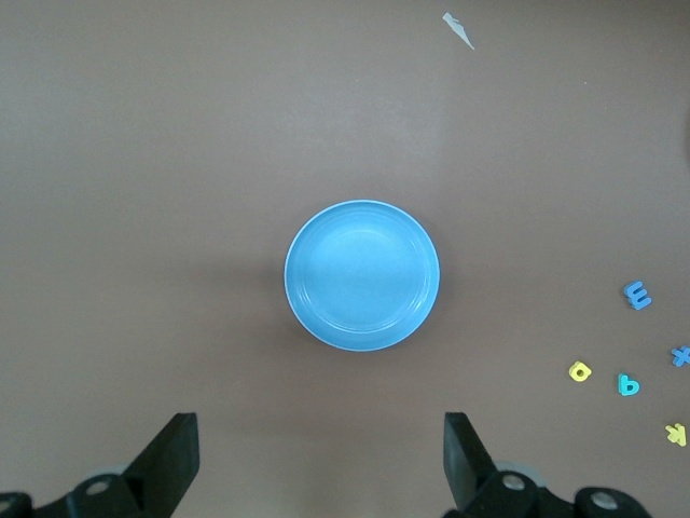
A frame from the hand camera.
What's the minimum gripper opening that fits around the blue plate?
A) 10.7 cm
B) 19.6 cm
C) 5.9 cm
D) 35.9 cm
=> B)
Report the depth value at the blue plate.
A) 55.1 cm
B) 97.3 cm
=> A)
